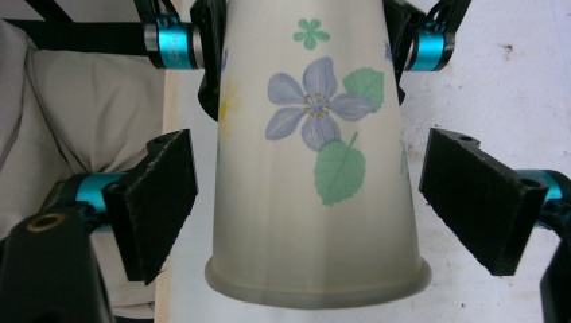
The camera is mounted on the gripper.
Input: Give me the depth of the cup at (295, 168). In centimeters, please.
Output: 6.2 centimeters
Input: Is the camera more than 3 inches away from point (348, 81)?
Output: no
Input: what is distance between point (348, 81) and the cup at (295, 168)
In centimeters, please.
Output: 2.3 centimeters
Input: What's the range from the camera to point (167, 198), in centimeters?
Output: 8.1 centimeters
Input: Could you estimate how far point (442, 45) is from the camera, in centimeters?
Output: 10.0 centimeters
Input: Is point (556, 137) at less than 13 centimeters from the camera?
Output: no
